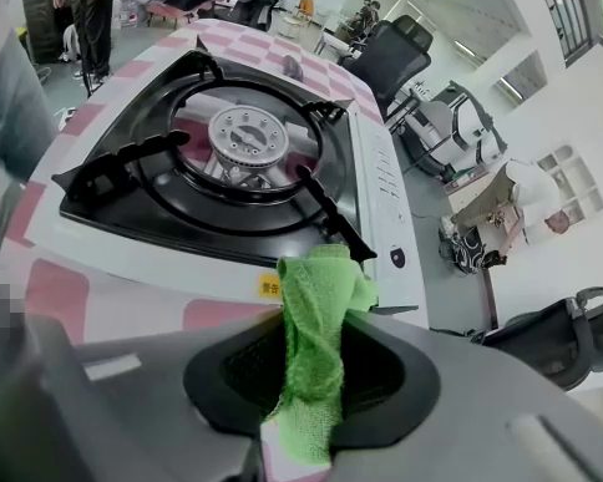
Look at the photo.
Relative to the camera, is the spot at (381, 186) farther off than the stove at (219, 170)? yes
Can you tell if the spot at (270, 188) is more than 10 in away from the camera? no
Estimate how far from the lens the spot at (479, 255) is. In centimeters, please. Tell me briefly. The depth of the spot at (479, 255) is 163.4 cm.
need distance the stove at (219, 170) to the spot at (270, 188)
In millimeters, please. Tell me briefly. The stove at (219, 170) and the spot at (270, 188) are 43 mm apart.
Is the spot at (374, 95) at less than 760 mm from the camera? no
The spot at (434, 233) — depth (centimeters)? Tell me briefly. From the viewpoint of this photo, the spot at (434, 233) is 173.8 cm away.
